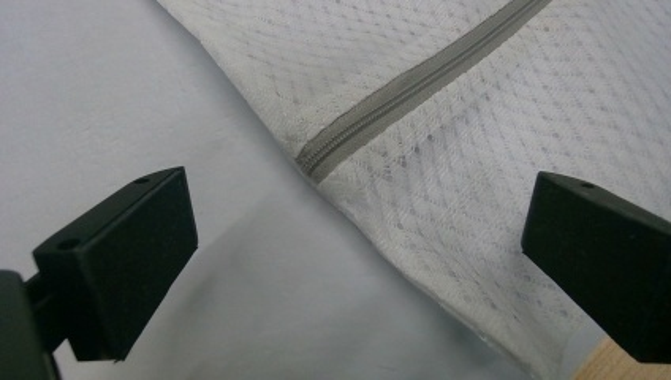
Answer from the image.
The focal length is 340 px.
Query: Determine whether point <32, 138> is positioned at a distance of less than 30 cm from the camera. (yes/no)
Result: yes
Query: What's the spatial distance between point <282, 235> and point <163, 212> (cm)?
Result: 4.4 cm
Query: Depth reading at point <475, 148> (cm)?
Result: 12.4 cm
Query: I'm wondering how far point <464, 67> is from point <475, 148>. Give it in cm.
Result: 3.3 cm
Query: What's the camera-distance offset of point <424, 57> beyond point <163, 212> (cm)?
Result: 5.7 cm
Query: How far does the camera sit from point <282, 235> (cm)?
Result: 11.5 cm
